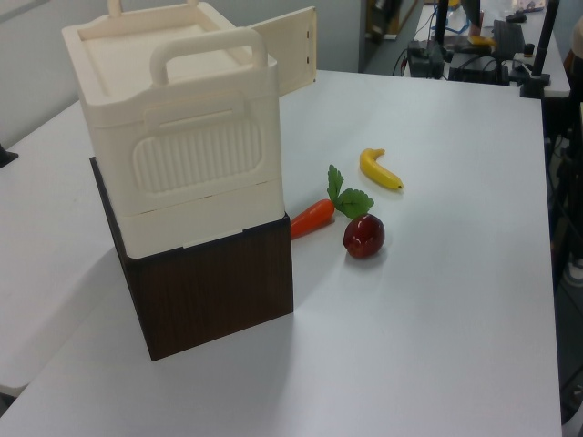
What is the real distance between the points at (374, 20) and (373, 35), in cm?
4.1
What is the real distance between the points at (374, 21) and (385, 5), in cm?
3.6
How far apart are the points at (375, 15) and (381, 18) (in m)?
0.012
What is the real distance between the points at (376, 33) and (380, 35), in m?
0.009
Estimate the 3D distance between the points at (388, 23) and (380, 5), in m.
0.070
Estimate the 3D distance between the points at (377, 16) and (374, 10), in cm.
2.0
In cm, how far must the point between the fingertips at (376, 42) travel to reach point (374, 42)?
0.8
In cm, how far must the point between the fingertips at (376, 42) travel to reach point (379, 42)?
1.2
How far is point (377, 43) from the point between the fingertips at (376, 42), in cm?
1.4
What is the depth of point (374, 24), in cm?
103.8
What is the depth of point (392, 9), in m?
1.020
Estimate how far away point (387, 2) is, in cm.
99.6
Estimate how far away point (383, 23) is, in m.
1.023
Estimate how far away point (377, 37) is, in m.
1.070
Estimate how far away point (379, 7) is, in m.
0.987
